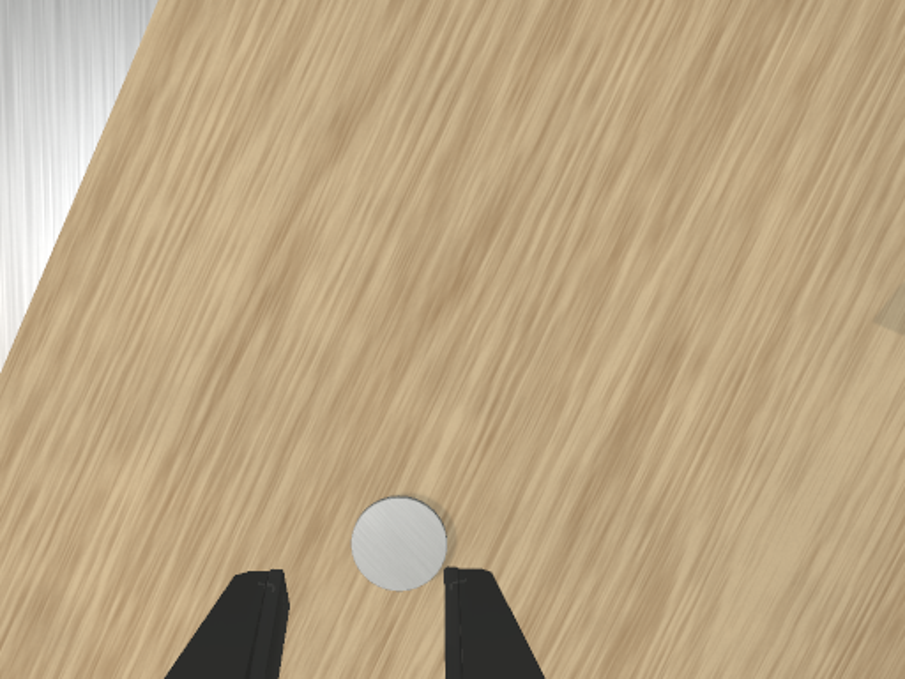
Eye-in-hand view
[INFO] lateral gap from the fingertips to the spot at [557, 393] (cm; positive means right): 4.0
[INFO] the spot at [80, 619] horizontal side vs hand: left
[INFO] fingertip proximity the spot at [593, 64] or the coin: coin
